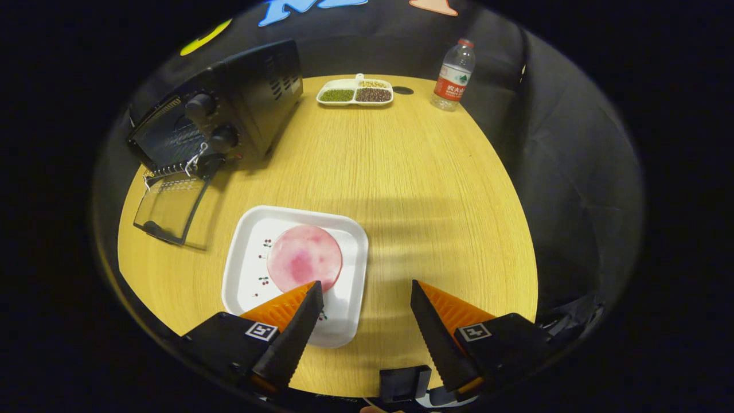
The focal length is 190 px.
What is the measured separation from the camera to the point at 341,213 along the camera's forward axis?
0.19 meters

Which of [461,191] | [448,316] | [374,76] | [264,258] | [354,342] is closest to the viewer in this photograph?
[448,316]

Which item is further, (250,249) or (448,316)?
(250,249)

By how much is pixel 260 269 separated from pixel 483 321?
19.4 cm

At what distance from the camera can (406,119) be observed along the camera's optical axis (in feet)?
0.95

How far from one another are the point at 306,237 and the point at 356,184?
8.7cm

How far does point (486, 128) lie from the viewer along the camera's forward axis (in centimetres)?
58.6

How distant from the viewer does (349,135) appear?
10.18 inches

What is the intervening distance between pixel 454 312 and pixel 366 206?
0.467 ft

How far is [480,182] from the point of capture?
0.21m

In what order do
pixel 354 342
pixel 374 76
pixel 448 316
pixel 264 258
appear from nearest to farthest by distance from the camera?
pixel 448 316 → pixel 354 342 → pixel 264 258 → pixel 374 76

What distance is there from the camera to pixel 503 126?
1.731 ft

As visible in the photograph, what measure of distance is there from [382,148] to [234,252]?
0.24 metres

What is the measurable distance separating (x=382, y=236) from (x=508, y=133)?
0.72 meters

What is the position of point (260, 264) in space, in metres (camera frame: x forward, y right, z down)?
(0.156, -0.114, 0.064)

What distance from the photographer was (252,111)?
15.3 cm

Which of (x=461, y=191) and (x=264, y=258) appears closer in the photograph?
(x=264, y=258)

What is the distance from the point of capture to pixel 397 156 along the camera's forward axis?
0.23 metres

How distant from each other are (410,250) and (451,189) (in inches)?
3.99

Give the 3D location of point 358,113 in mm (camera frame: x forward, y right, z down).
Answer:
(293, -25, -199)

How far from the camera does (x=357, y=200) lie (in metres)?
0.20

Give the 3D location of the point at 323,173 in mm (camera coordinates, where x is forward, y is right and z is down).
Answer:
(218, -60, -50)

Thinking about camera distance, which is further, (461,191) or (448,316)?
(461,191)
